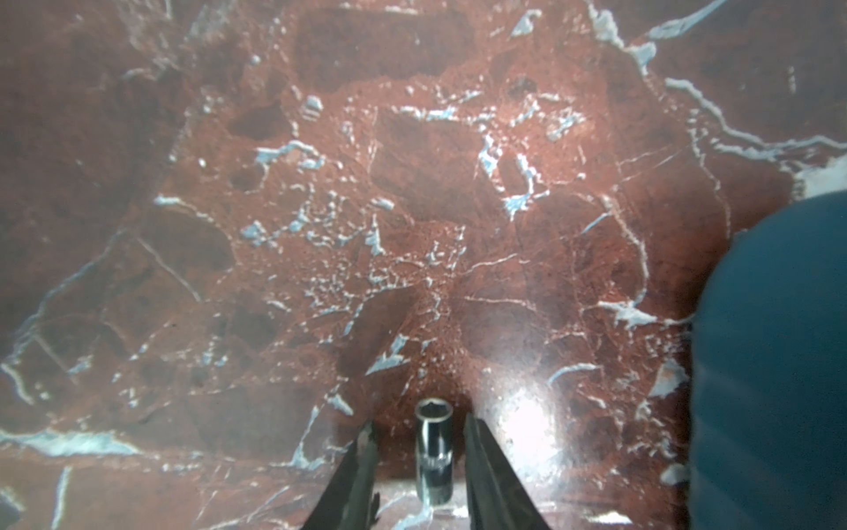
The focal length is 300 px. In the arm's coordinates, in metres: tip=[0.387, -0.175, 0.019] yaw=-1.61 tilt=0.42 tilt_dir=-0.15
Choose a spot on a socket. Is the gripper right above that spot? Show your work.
Socket: at (432, 449)
Going straight down, the gripper lands at: (423, 432)
Error right in the image ≈ 0.002 m
Error up in the image ≈ -0.001 m
Image right, in the arm's axes = (cos(yaw), sin(yaw)) = (cos(-1.61), sin(-1.61)) = (-0.039, -0.999)
Image up, in the arm's axes = (-sin(yaw), cos(yaw)) = (0.999, -0.039)
Move = error right × image right + error up × image up = 0.002 × (-0.039, -0.999) + (-0.001) × (0.999, -0.039) = (-0.001, -0.002) m
New position = tip + move = (0.387, -0.175) + (-0.001, -0.002) = (0.386, -0.177) m
Distance to move = √((-0.001)² + (-0.002)²) = 0.002 m
Lined up (within 0.02 m)? 0.002 < 0.02, so yes
